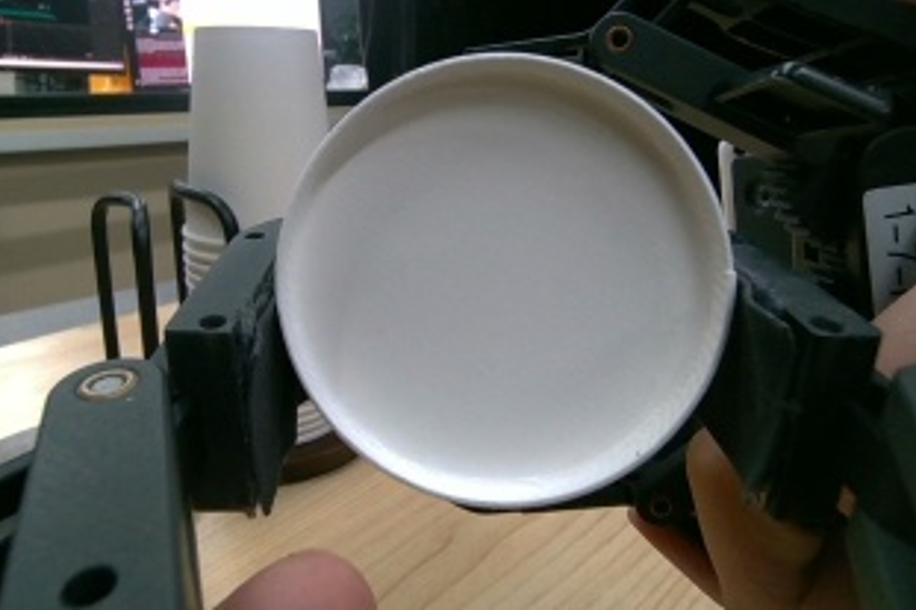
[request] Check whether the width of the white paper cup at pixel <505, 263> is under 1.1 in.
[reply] no
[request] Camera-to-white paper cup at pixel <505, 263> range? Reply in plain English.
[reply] The estimated depth of the white paper cup at pixel <505, 263> from the camera is 3.5 in.
